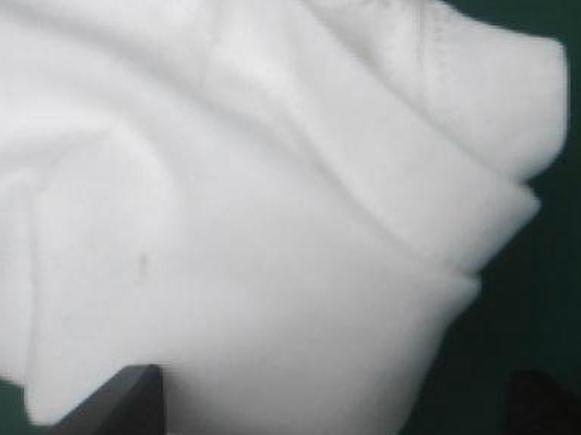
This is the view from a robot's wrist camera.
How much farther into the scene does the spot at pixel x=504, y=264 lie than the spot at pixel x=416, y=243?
0.026 meters.
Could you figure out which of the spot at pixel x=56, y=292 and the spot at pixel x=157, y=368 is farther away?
The spot at pixel x=56, y=292.
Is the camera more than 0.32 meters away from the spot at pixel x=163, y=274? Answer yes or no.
No.
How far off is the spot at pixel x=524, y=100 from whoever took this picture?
0.118 meters.
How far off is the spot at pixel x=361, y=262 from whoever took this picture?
0.120 meters.
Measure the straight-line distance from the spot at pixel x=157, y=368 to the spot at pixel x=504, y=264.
0.070 meters.
